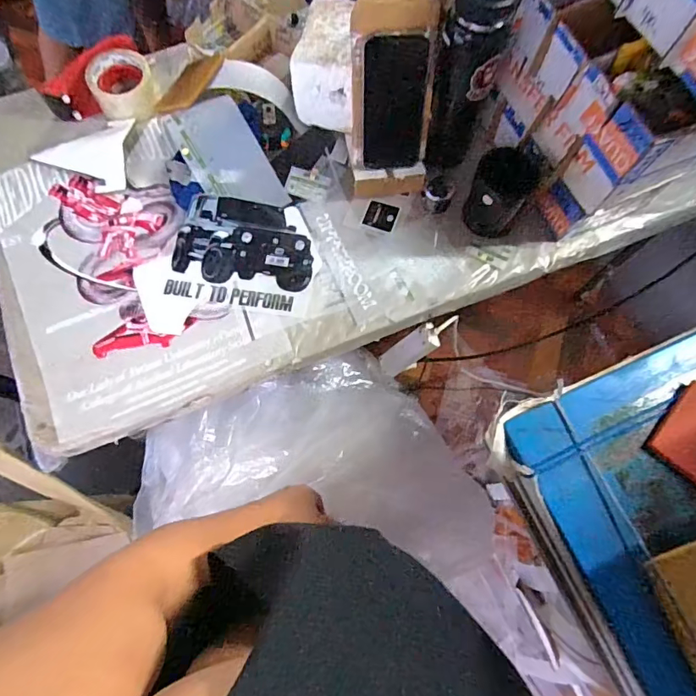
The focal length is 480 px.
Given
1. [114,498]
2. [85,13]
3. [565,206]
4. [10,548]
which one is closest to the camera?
[565,206]

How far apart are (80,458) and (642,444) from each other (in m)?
1.025

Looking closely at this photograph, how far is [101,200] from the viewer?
2.450 feet

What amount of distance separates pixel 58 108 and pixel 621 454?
929 mm

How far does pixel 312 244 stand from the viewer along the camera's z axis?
0.717m

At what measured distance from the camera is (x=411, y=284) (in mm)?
696

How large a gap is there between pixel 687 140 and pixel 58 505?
113.9 cm

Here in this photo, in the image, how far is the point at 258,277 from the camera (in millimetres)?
703

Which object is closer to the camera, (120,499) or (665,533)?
(665,533)

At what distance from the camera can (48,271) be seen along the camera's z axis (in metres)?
0.700

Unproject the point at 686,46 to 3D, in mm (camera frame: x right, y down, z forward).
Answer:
(333, -298, 470)

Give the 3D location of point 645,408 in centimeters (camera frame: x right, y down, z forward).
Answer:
(27.5, 5.6, 44.0)

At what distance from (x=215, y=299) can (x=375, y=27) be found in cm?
40.1

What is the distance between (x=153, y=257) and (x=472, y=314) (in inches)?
39.28

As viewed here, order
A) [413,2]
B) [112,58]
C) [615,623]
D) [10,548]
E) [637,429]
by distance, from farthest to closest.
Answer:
[10,548] > [112,58] > [413,2] > [637,429] > [615,623]

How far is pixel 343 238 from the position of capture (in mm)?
720

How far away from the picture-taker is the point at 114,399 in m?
0.636

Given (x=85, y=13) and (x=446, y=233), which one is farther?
(x=85, y=13)

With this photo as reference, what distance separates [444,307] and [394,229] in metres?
0.143

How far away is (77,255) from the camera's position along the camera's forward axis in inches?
28.05

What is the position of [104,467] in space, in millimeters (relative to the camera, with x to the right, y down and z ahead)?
(-534, 263, 1046)

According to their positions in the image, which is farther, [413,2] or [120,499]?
[120,499]

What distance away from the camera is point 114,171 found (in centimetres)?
75.2
